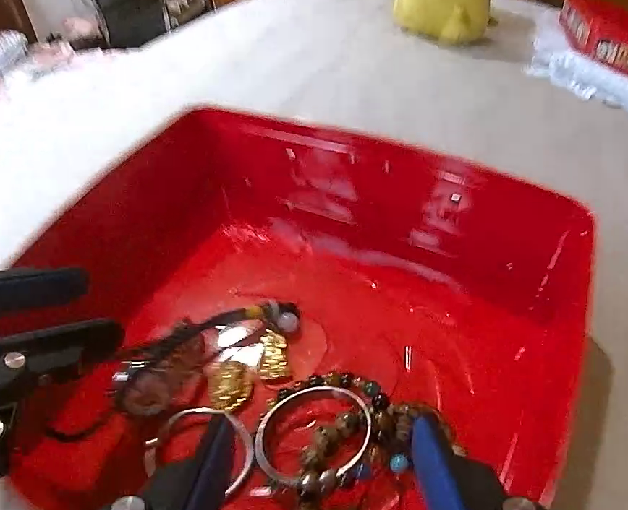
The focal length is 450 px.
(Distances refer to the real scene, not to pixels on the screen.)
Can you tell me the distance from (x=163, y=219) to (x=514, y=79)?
410 millimetres

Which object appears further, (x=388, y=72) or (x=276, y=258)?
(x=388, y=72)

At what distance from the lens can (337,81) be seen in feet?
1.424

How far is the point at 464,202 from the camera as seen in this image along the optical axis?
22.5 cm

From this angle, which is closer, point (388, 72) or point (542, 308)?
point (542, 308)

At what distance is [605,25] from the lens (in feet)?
1.342

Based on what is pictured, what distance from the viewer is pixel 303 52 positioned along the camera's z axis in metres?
0.506

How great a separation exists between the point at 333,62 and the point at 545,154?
258 mm

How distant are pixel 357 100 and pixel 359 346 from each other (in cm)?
26.8

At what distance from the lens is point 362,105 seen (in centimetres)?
39.4

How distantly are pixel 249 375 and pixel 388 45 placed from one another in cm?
46.8

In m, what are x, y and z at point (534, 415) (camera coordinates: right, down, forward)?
(0.094, 0.066, 0.164)

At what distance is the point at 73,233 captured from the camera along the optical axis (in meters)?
0.220

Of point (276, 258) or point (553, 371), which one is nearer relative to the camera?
point (553, 371)

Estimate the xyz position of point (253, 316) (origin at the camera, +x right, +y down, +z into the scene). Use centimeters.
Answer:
(-3.1, 3.1, 22.4)

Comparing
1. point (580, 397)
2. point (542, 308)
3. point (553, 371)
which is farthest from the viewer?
point (542, 308)

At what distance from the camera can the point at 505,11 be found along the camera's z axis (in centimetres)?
68.5

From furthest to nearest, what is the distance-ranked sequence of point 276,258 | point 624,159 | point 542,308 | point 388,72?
point 388,72 > point 624,159 > point 276,258 > point 542,308

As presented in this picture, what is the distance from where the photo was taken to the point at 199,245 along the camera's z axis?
280mm

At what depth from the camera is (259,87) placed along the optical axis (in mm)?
438

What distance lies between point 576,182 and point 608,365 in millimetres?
171

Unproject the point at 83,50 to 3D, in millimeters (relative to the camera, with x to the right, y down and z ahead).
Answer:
(-1270, -1187, 2055)

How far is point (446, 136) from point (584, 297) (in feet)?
0.767
